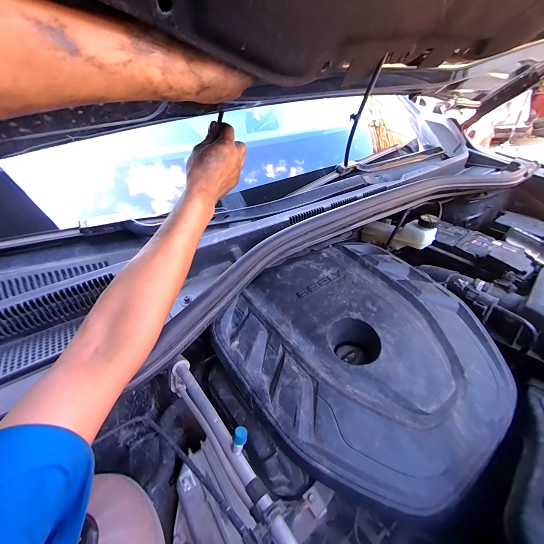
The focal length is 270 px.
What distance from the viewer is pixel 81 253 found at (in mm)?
455

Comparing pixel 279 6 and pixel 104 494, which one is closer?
pixel 279 6

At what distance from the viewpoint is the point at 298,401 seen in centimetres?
41.4

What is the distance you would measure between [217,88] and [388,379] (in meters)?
0.471

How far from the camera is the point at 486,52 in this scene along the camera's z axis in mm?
548

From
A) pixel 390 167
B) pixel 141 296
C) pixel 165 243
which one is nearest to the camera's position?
pixel 141 296

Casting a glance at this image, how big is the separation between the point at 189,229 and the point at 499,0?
57.0 centimetres

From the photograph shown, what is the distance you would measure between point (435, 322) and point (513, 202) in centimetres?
75.8

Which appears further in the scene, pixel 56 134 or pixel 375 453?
pixel 375 453

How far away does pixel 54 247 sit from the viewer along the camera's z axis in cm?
44.4

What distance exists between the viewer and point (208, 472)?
0.457 m

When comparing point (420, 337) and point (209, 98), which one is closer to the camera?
point (209, 98)

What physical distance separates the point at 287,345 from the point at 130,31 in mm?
440

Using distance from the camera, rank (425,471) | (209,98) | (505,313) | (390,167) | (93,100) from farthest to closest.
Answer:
(390,167) → (505,313) → (425,471) → (209,98) → (93,100)

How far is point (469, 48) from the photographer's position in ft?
1.684

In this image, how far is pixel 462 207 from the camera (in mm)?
942

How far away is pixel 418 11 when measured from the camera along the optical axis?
33.2cm

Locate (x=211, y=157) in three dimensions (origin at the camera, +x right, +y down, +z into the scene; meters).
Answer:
(-0.086, -0.165, 0.386)

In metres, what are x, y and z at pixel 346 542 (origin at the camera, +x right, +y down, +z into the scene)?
(0.121, 0.437, 0.434)

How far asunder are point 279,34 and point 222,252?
31.4 centimetres

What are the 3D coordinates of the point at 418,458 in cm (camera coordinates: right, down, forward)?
(20.9, 26.5, 38.2)

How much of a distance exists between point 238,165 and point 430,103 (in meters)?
1.106

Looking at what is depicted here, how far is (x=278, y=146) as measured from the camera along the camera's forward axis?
1.556 m
